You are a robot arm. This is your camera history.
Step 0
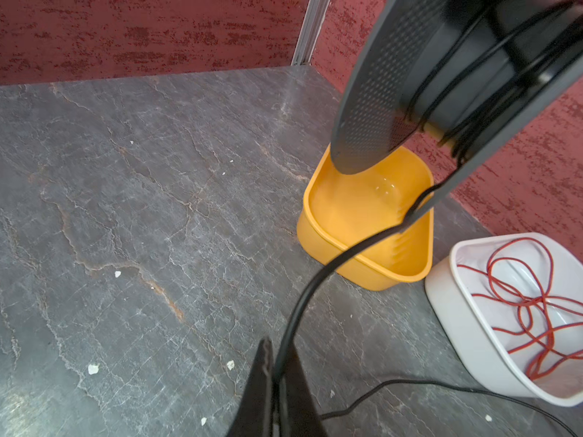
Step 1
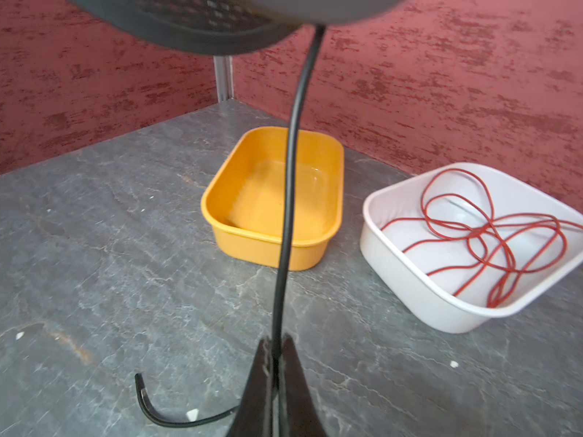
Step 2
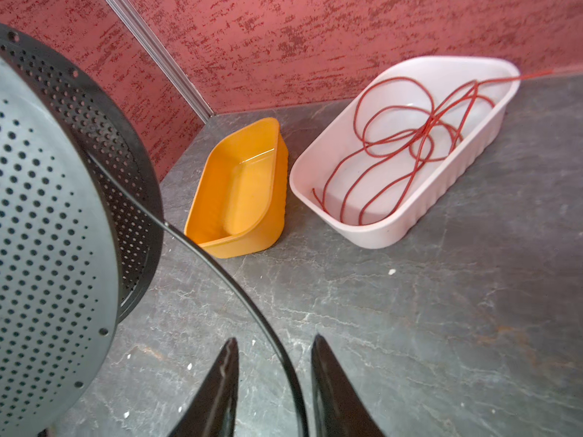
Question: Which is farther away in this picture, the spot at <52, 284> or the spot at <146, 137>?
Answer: the spot at <146, 137>

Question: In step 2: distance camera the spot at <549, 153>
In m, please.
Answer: 0.273 meters

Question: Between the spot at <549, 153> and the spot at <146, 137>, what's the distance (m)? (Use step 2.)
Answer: 0.829 meters

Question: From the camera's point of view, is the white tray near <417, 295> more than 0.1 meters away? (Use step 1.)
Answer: yes

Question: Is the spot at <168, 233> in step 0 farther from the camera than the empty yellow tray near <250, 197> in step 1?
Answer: no

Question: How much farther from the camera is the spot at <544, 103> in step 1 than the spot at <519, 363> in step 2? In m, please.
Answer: 0.145 meters

